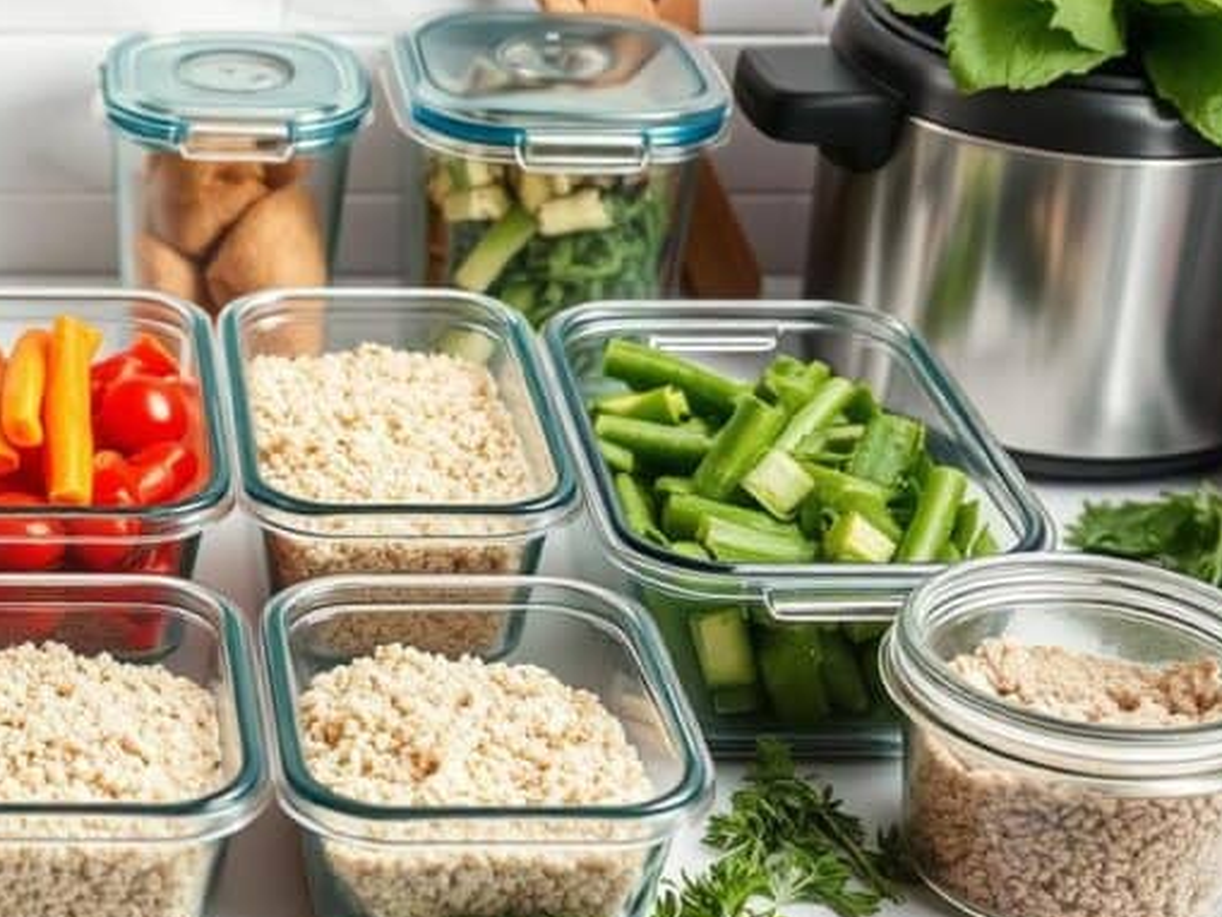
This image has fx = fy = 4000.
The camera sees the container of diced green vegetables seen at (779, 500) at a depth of 1.48m.
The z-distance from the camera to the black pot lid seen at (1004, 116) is 1.55m.
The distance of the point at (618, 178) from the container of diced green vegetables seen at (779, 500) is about 0.21m.
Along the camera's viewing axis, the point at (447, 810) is 1.33m out.
